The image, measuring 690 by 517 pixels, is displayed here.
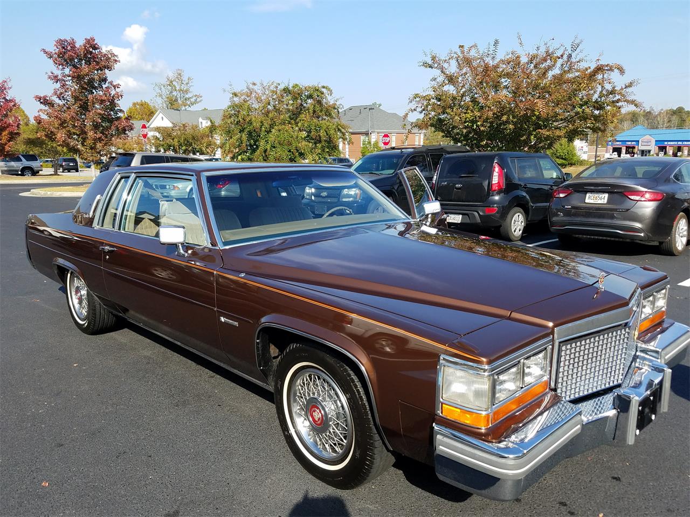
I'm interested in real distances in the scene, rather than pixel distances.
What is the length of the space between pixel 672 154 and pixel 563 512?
61.4 m

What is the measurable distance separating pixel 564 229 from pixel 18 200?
2031cm

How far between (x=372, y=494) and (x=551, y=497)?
2.98ft

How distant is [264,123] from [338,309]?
17.6m

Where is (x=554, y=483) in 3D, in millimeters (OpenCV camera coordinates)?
(1115, 1199, 2771)

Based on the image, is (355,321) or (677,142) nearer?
(355,321)

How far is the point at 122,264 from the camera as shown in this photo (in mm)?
4156

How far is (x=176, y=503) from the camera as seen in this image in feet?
8.69

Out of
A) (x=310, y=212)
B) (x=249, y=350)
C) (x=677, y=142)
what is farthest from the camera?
(x=677, y=142)

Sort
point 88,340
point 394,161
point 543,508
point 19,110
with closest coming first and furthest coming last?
point 543,508 → point 88,340 → point 394,161 → point 19,110

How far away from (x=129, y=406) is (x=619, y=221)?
7181mm

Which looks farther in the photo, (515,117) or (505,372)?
(515,117)

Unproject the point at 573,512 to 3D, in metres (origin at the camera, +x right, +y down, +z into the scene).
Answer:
(1.11, 1.23, 2.52)

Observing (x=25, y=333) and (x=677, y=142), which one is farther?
(x=677, y=142)

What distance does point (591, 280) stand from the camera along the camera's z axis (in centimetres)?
280

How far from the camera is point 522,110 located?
1581 centimetres

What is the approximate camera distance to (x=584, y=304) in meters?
2.49

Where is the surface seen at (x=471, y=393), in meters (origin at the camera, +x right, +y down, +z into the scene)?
(0.51, 0.54, 2.10)

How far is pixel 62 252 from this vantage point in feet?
16.7

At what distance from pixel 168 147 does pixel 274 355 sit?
1264 inches

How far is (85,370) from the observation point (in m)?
4.34

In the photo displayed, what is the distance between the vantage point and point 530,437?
2115mm

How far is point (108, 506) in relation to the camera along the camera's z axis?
263 centimetres
